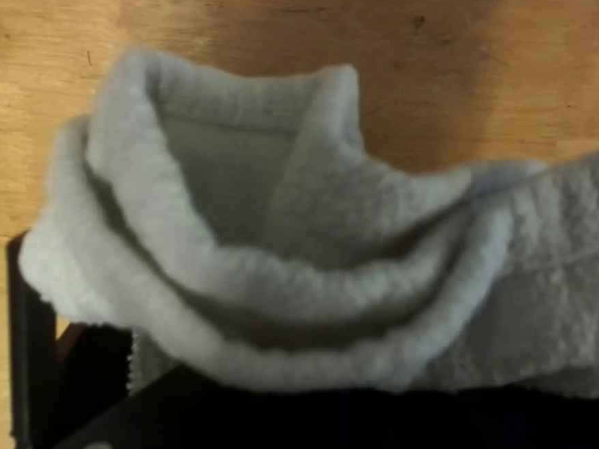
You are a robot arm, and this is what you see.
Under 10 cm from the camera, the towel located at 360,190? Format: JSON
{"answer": true}
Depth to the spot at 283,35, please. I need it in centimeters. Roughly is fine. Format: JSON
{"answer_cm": 23}
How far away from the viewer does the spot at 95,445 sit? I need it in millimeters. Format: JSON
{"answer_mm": 82}
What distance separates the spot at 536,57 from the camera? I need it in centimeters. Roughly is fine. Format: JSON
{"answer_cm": 25}
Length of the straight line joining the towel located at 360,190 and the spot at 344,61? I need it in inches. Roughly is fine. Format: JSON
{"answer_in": 7}
